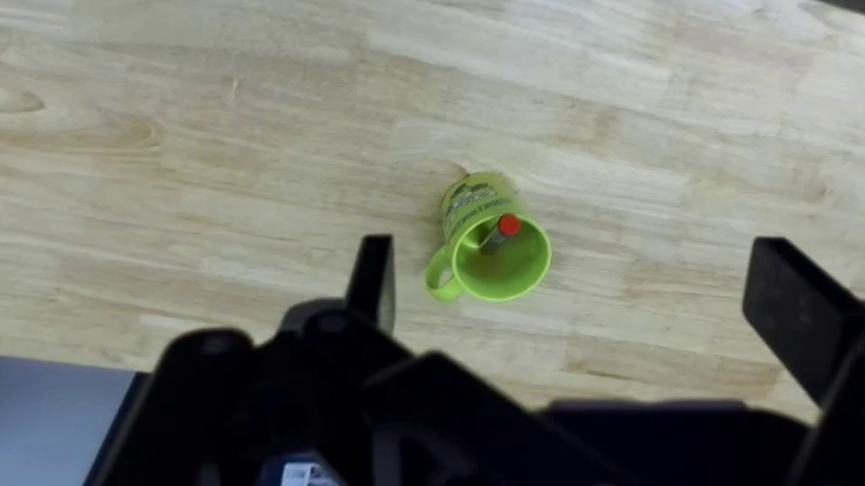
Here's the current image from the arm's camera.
1. Planning a pinch grasp on the lime-green cup at [512, 267]: how wide is it (inches)?
4 inches
2. I'd like the distance from the camera to the light wooden desk at [232, 153]. [inches]
23 inches
